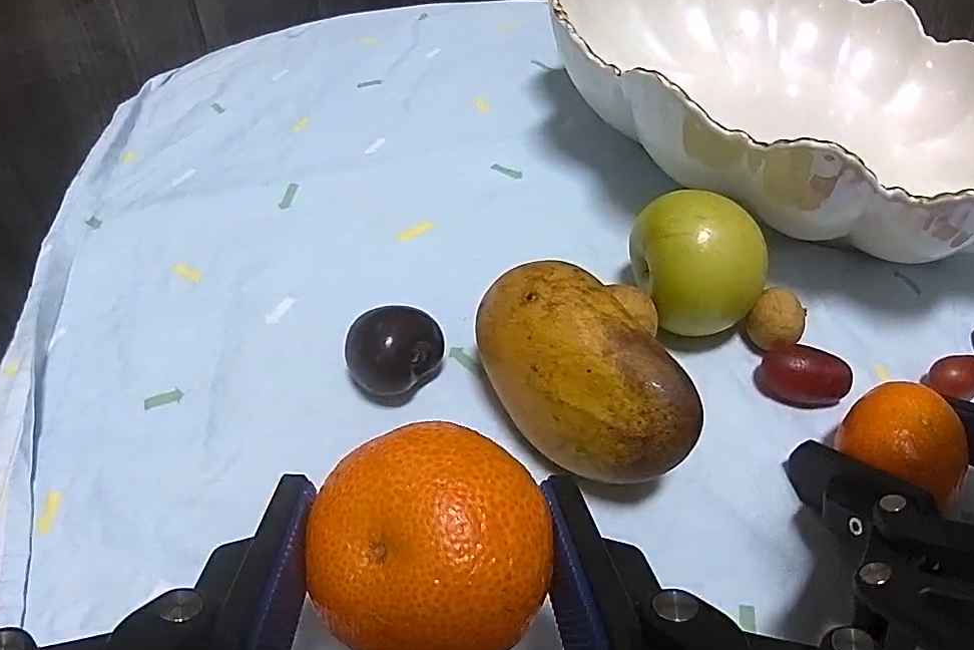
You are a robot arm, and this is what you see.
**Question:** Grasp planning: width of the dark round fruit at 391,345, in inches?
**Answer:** 1.2 inches

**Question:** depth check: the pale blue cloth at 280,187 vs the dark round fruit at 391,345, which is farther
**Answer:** the pale blue cloth

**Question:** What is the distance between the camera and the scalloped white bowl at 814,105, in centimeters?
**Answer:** 30.1 centimeters

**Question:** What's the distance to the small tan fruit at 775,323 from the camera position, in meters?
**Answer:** 0.181 meters

